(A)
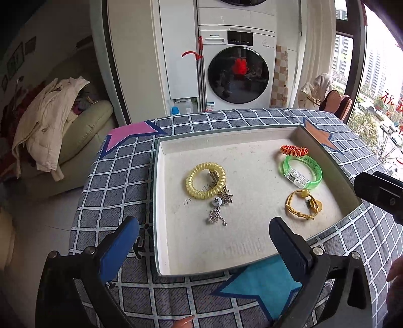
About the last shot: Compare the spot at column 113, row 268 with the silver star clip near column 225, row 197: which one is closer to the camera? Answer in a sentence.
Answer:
The nearer one is the spot at column 113, row 268.
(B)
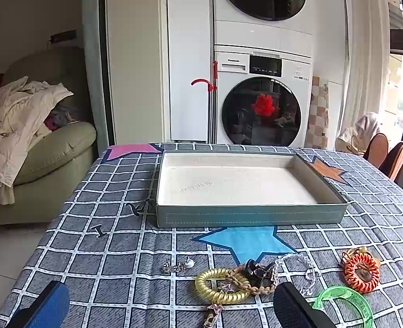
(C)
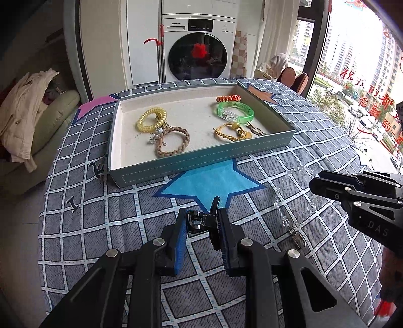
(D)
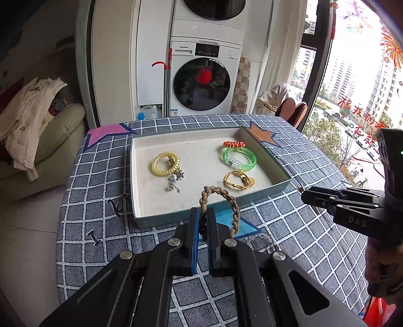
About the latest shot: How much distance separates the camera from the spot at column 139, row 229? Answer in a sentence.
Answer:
I'd say 8.3 inches.
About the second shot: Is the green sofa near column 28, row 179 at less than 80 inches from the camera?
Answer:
Yes
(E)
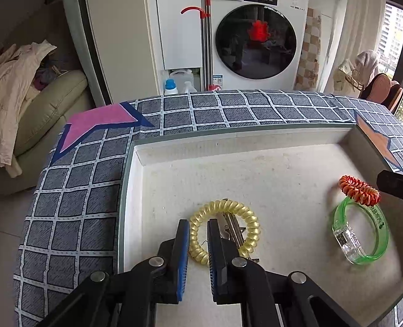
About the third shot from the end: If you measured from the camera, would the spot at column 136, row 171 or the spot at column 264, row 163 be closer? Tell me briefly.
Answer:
Closer: the spot at column 136, row 171
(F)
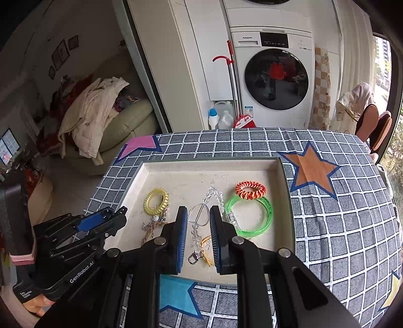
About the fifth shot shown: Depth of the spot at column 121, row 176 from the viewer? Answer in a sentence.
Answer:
The spot at column 121, row 176 sits about 7.7 inches away.
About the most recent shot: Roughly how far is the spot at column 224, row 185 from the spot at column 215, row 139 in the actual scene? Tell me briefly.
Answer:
Around 5.9 inches, point to point.
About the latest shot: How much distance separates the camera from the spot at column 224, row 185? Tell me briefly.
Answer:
11.1 inches from the camera.
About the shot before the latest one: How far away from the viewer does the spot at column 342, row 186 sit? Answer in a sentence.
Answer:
I'd say 6.0 inches.
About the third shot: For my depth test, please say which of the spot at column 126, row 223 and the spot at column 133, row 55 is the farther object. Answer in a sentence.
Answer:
That would be the spot at column 133, row 55.
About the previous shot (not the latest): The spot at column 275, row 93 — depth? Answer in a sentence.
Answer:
I'd estimate 12.0 inches.
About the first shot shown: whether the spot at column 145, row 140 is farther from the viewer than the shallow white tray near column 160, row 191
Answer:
Yes
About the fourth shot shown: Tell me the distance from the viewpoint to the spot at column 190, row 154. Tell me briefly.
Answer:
Estimated at 13.6 inches.
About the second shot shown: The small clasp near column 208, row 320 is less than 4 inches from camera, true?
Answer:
No
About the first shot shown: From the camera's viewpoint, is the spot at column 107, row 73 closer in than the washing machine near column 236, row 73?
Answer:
Yes
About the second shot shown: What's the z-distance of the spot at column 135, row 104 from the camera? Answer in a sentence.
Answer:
The depth is 45.7 inches.
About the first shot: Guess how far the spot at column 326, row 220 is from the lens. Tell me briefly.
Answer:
Maybe 6.5 inches.
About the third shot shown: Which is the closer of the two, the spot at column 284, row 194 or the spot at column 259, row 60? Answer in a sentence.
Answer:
The nearer one is the spot at column 284, row 194.
